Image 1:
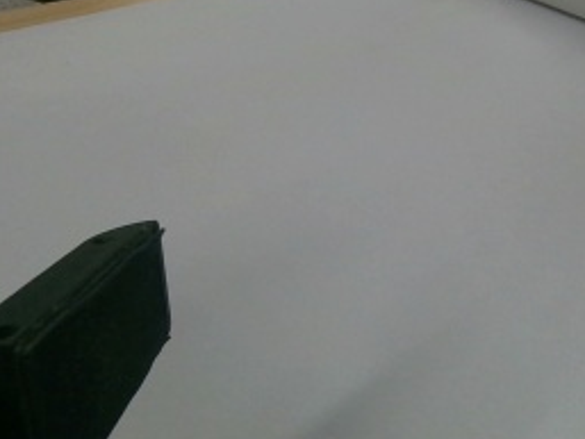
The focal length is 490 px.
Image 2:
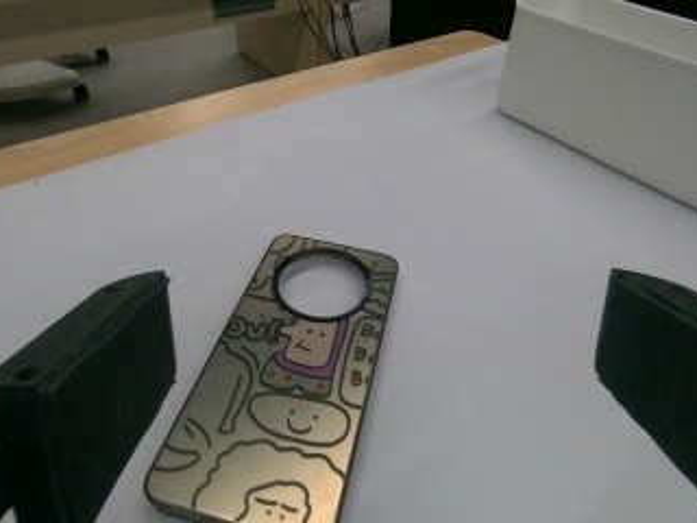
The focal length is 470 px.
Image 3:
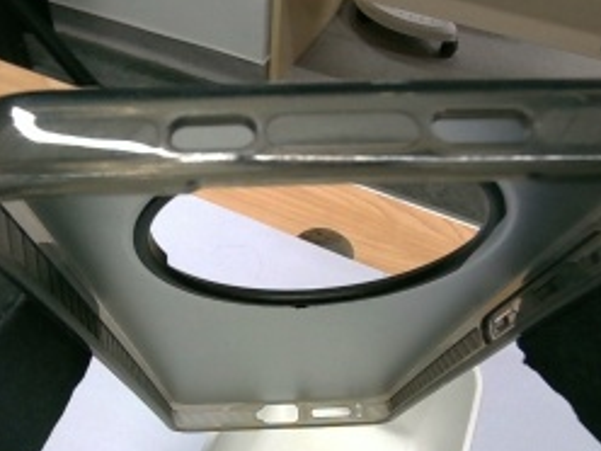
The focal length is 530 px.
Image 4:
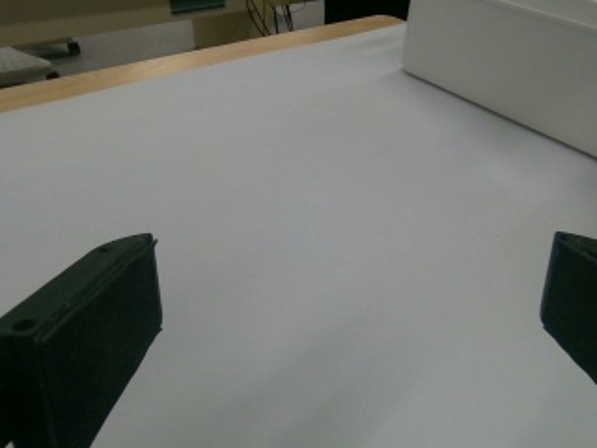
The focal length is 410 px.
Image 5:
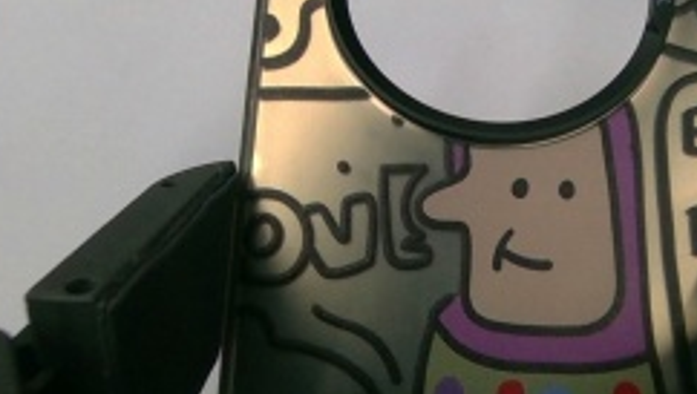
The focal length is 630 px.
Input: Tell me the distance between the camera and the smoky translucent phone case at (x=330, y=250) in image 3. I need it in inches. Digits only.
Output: 16.1
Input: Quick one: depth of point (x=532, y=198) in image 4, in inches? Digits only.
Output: 11.2
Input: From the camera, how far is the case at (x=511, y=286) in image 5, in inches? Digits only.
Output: 3.1
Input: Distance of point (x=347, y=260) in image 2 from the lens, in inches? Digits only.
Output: 11.0
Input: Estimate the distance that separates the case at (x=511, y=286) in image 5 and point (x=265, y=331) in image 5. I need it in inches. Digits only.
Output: 1.2
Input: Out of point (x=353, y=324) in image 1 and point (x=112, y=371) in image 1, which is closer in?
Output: point (x=112, y=371) in image 1
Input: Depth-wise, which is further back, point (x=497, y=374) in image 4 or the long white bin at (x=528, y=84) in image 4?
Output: long white bin at (x=528, y=84) in image 4
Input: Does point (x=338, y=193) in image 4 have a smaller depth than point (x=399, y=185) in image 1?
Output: no
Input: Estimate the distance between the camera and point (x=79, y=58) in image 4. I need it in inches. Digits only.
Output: 70.0
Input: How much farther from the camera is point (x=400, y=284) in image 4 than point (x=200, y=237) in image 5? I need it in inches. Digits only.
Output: 5.5
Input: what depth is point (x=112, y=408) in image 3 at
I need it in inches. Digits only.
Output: 11.9
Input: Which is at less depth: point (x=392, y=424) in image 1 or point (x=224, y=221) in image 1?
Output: point (x=392, y=424) in image 1
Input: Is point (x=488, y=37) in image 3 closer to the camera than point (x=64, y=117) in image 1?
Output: no
